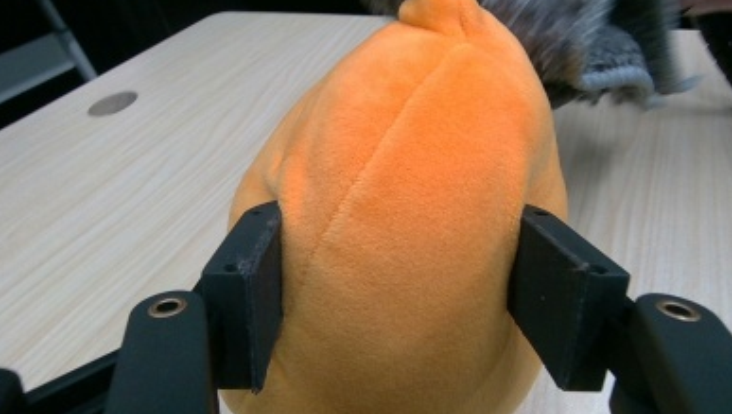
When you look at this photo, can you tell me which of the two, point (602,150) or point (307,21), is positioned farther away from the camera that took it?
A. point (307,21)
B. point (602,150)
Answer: A
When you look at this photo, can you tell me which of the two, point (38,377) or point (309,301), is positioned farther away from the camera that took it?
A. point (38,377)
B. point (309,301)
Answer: A
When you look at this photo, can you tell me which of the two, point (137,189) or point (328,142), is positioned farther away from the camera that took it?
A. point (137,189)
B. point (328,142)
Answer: A
